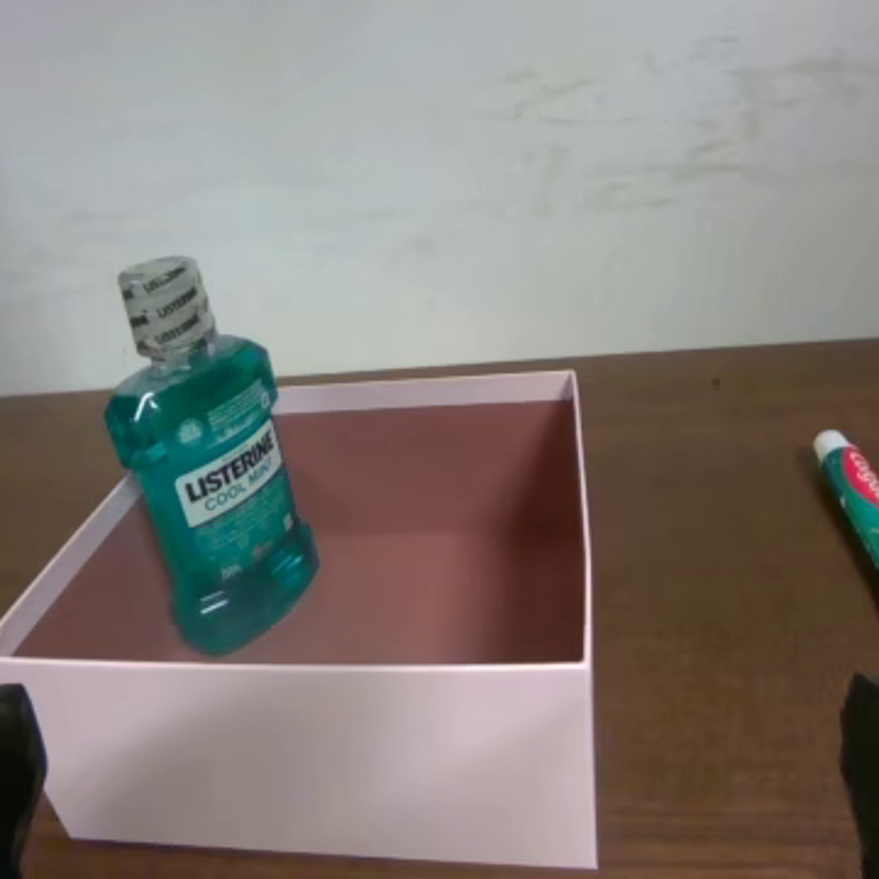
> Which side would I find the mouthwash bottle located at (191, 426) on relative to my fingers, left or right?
Left.
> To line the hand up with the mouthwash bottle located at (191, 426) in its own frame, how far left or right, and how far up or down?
9.3 cm to the left, 5.7 cm down.
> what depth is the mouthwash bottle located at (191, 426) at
31.8 cm.
